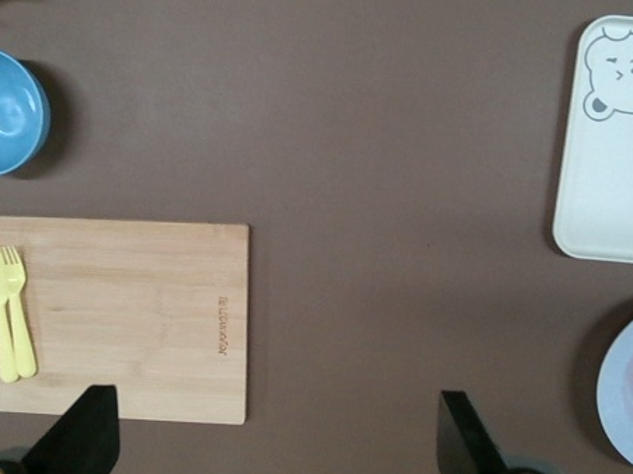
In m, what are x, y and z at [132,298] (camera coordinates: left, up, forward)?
(0.212, -0.070, 0.628)

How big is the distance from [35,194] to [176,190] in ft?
0.542

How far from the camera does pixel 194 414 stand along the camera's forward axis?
649 millimetres

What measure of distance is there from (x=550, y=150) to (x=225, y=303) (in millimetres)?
406

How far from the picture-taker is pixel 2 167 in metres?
0.587

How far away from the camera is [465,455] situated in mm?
125

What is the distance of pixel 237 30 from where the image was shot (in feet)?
1.936

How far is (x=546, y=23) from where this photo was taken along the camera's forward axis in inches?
22.92

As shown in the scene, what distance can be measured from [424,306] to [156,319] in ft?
1.019

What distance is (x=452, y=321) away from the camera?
2.093 feet

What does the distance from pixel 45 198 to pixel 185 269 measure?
185 mm

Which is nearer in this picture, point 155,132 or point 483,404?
point 155,132

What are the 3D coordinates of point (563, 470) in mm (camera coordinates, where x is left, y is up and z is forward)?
(-299, -282, 666)

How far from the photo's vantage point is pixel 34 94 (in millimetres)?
584

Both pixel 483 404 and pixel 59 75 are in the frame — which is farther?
pixel 483 404

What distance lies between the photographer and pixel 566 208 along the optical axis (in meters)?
0.612

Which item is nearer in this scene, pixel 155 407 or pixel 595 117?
pixel 595 117

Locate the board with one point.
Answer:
(127, 316)
